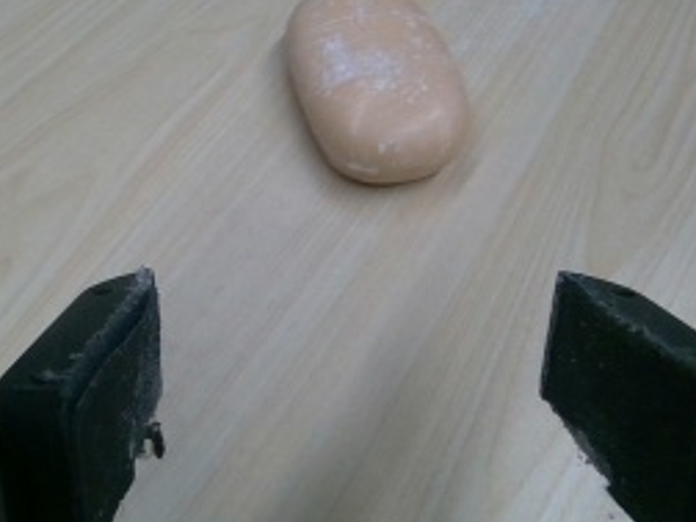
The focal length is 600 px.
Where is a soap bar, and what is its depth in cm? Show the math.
Pixel: (377, 75)
Edge pixels: (304, 114), (448, 50)
Span in the image = √((448 − 304)² + (114 − 50)²) = 158 px
Physical span ≈ 5.6 cm
Depth = focal length × physical span ÷ span in the image = 600 × 5.6 ÷ 158 = 21.3 cm
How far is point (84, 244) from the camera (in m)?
0.20
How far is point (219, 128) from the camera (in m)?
0.23
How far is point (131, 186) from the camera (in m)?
0.21
